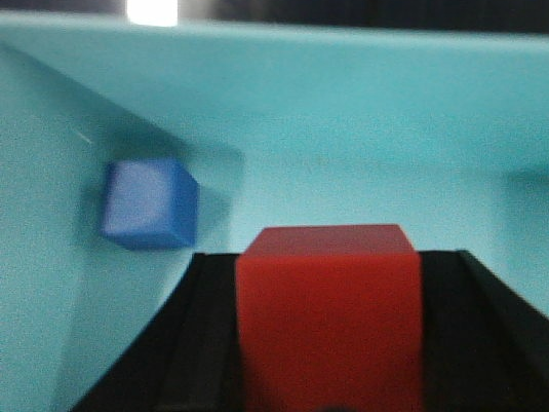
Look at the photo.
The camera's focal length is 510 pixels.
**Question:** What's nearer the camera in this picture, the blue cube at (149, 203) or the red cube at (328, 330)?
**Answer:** The red cube sits closer.

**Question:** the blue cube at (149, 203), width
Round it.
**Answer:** Somewhere near 4 centimeters.

